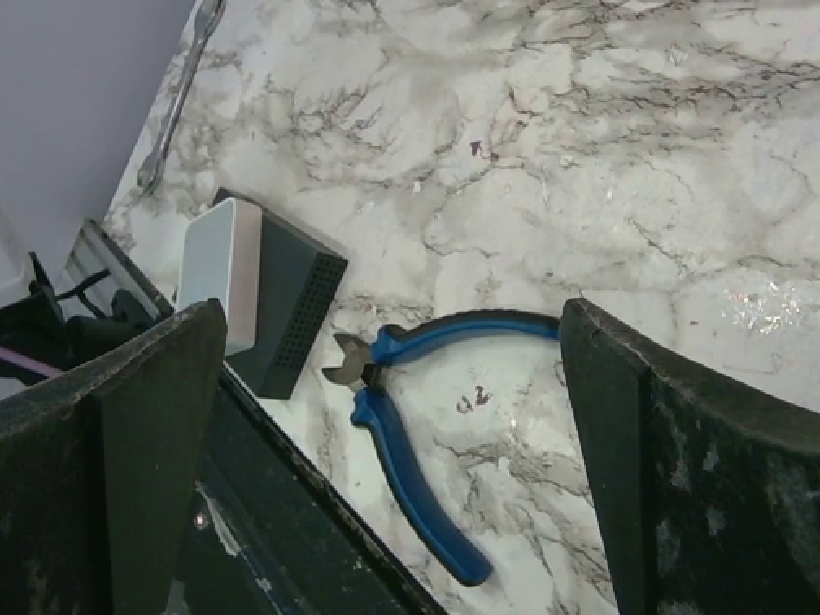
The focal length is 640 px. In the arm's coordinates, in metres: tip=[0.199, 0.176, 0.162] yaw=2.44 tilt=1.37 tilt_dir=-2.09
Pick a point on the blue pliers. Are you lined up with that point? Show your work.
Blue pliers: at (397, 347)
Where the gripper would land if it went straight down: (663, 394)
Gap right in the image ≈ -0.127 m
Gap up in the image ≈ 0.038 m
Image right, in the arm's axes = (cos(yaw), sin(yaw)) = (cos(2.44), sin(2.44)) = (-0.764, 0.645)
Image up, in the arm's axes = (-sin(yaw), cos(yaw)) = (-0.645, -0.764)
Move = gap right * image right + gap up * image up = -0.127 * (-0.764, 0.645) + 0.038 * (-0.645, -0.764) = (0.073, -0.111) m
Target = tip + move = (0.199, 0.176) + (0.073, -0.111) = (0.272, 0.065) m
Distance to move = sqrt(0.073^2 + (-0.111)^2) = 0.133 m
Lined up (within 0.02 m)? 0.133 >= 0.02, so no
